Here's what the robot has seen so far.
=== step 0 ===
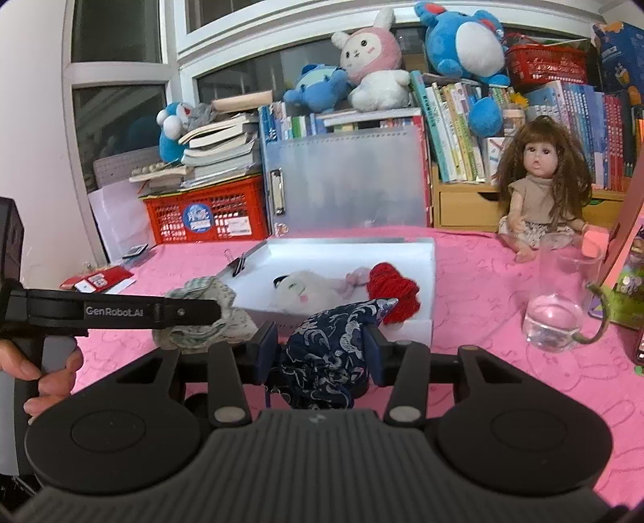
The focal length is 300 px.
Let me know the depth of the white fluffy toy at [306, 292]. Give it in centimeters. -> Roughly 33.1 cm.
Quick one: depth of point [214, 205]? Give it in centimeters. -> It's roughly 68.3 cm from the lens.
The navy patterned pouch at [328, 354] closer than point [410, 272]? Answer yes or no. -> yes
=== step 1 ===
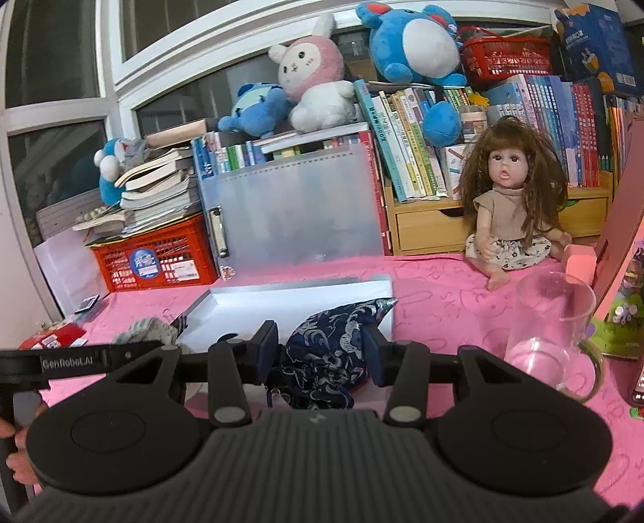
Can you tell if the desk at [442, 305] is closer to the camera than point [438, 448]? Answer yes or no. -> no
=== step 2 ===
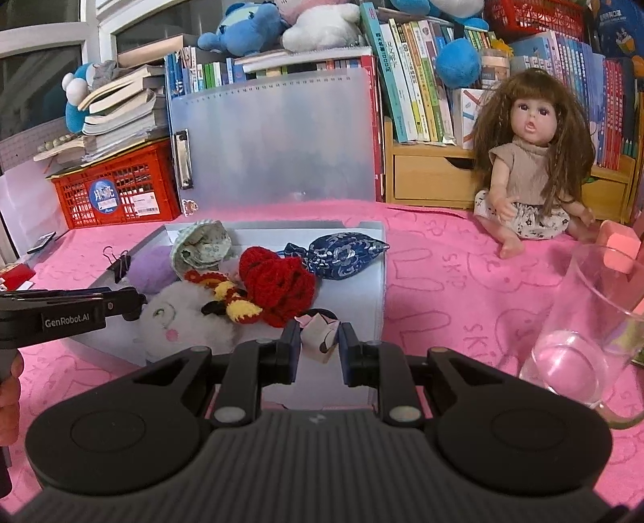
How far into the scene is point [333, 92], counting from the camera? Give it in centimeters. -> Its depth is about 38.0 cm.
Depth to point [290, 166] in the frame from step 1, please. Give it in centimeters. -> 51.4 cm.
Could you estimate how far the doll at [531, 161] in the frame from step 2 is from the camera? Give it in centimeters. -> The camera is 29.9 cm from the doll at [531, 161] in the frame from step 2.
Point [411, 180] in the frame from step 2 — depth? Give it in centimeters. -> It's roughly 42.6 cm from the lens.
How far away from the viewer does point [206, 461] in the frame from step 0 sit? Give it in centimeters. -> Looks like 4.1 cm.
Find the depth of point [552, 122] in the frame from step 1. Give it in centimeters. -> The depth is 40.9 cm.
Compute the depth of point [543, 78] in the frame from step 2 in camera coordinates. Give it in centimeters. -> Around 24.9 cm.
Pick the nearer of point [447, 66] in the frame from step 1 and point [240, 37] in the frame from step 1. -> Point [447, 66] in the frame from step 1 is closer.
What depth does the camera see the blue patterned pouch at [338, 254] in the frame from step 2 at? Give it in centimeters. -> 26.5 cm from the camera.
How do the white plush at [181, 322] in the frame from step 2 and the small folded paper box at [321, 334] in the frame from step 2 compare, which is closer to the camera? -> It's the small folded paper box.
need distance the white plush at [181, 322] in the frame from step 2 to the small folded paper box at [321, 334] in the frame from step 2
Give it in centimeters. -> Looks like 11.8 cm.
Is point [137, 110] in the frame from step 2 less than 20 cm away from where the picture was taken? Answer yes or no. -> no
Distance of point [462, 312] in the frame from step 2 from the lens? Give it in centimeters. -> It's 23.5 cm away.
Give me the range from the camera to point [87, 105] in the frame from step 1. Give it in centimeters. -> It's roughly 60.7 cm from the lens.
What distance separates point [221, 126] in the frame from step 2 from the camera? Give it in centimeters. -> 41.9 cm, roughly.
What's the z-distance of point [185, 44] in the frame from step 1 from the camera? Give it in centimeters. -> Looks like 59.8 cm.
